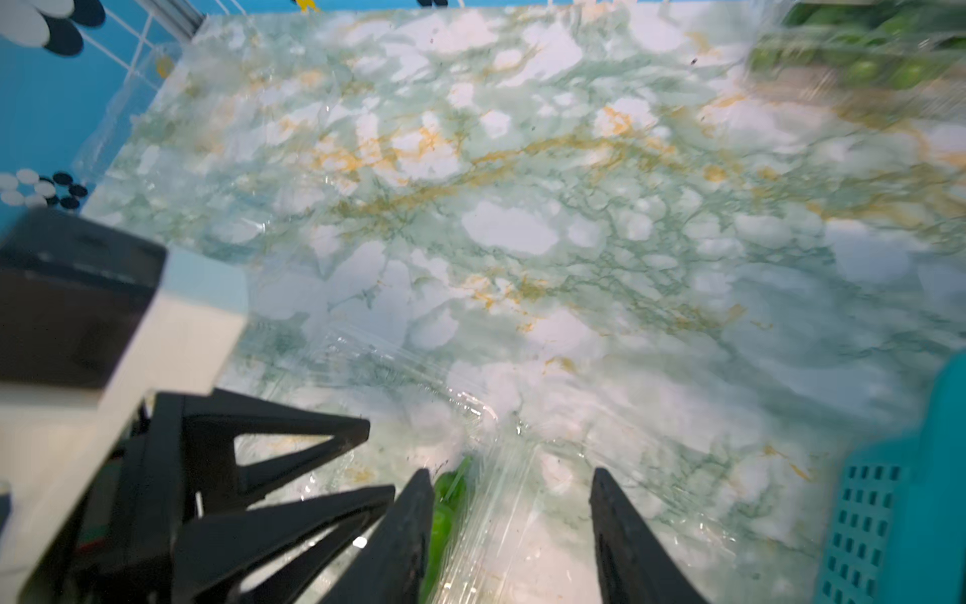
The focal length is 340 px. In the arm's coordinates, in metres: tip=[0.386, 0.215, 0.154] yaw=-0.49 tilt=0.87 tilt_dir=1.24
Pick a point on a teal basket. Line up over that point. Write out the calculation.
Teal basket: at (900, 571)
Going straight down, the gripper lands at: (541, 463)
Error right in the image ≈ 0.135 m
Error up in the image ≈ -0.029 m
Image right, in the arm's axes = (cos(yaw), sin(yaw)) = (cos(-0.49), sin(-0.49)) = (0.882, -0.471)
Image up, in the arm's axes = (-sin(yaw), cos(yaw)) = (0.471, 0.882)
Move = error right · image right + error up · image up = 0.135 · (0.882, -0.471) + (-0.029) · (0.471, 0.882) = (0.105, -0.089) m
Goal = tip + move = (0.386, 0.215) + (0.105, -0.089) = (0.491, 0.126) m
Distance to move = √(0.105² + (-0.089)²) = 0.138 m
Lined up to begin with (within 0.02 m)? 0.138 ≥ 0.02, so no
